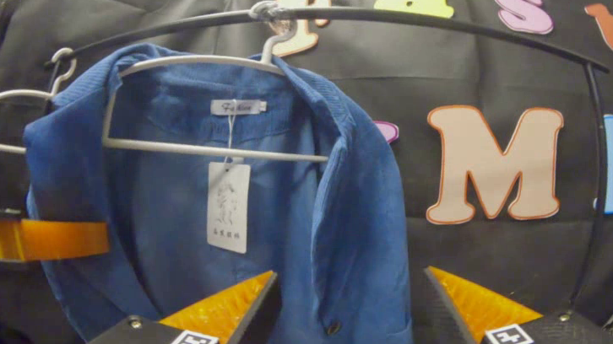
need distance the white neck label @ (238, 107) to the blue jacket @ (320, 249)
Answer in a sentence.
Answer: The 3D distance between the white neck label @ (238, 107) and the blue jacket @ (320, 249) comes to 0.173 meters.
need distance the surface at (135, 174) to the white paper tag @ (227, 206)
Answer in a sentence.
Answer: The 3D distance between the surface at (135, 174) and the white paper tag @ (227, 206) comes to 0.093 meters.
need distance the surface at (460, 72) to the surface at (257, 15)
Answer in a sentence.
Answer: The 3D distance between the surface at (460, 72) and the surface at (257, 15) comes to 0.524 meters.
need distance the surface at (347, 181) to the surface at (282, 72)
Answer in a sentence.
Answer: The 3D distance between the surface at (347, 181) and the surface at (282, 72) comes to 0.142 meters.
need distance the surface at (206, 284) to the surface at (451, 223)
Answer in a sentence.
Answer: The 3D distance between the surface at (206, 284) and the surface at (451, 223) comes to 0.529 meters.
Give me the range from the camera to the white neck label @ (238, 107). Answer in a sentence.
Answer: From the lens, the white neck label @ (238, 107) is about 0.248 meters away.
